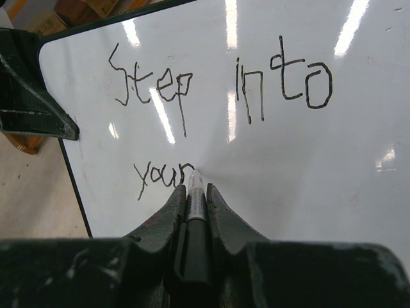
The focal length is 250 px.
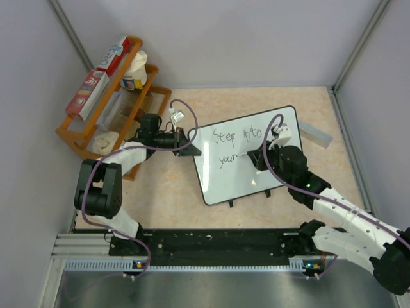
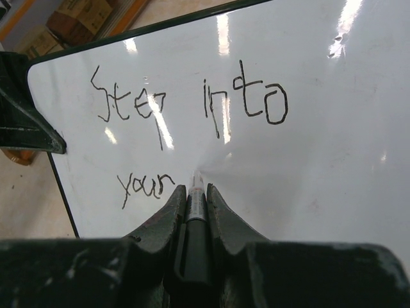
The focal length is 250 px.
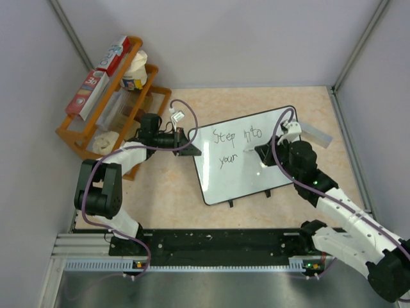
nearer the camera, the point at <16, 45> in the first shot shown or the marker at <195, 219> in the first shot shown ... marker at <195, 219> in the first shot shown
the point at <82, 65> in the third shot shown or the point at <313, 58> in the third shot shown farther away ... point at <82, 65> in the third shot shown
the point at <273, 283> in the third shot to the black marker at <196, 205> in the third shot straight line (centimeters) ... 9.1
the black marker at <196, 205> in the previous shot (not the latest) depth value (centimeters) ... 12.0
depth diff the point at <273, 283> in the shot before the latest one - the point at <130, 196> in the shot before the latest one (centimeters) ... -23.8
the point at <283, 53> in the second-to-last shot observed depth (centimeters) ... 17.7
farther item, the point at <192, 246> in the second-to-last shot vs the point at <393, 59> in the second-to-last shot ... point at <393, 59> in the second-to-last shot
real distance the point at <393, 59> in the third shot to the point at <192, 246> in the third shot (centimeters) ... 16.8
